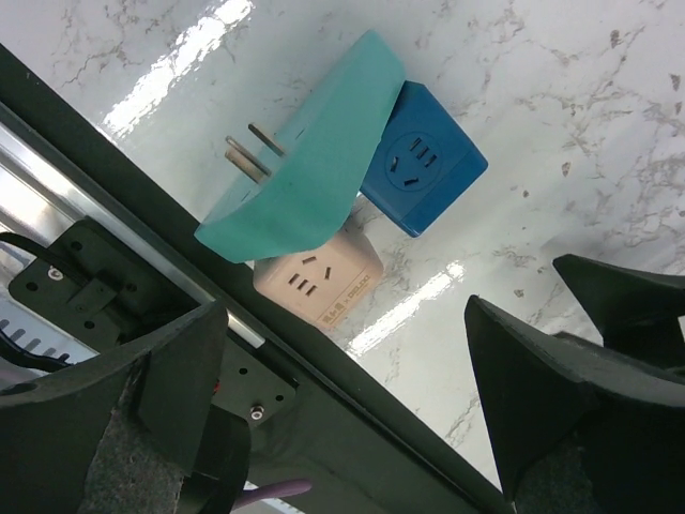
Tell me whether the plug located at (x=424, y=163) is left or right of the end effector.
Answer: right
Is the plug located at (x=424, y=163) beyond where the jaws end up after a 13 centimetres advance along their pointing direction? Yes or no?
Answer: no
